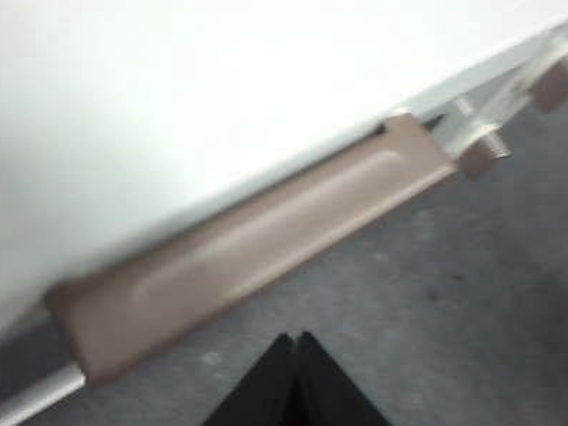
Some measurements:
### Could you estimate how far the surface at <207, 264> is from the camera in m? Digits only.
0.185

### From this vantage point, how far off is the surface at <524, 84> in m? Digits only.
0.301

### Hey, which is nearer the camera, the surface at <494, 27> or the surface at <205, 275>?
surface at <205, 275>

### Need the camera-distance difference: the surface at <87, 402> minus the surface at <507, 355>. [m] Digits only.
-0.066

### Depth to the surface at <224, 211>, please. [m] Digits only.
0.194

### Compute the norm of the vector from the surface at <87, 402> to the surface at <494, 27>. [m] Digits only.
0.269

